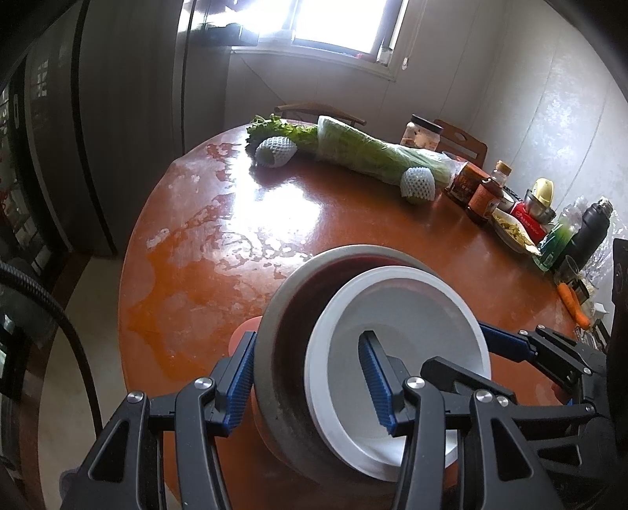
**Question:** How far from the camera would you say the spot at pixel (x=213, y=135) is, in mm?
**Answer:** 1003 mm

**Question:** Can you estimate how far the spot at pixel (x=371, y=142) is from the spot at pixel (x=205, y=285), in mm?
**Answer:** 345 mm

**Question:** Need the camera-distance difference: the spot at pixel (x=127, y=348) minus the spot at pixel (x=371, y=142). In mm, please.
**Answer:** -217 mm

